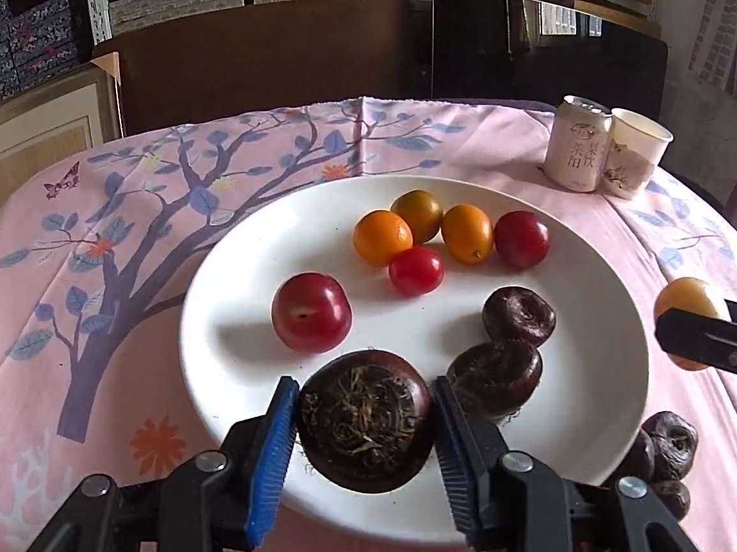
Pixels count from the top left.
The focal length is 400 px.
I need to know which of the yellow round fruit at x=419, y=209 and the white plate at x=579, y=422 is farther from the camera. yellow round fruit
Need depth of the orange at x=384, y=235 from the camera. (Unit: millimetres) 236
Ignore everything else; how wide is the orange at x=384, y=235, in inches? 1.4
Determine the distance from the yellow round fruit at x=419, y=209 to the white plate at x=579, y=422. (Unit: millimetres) 165
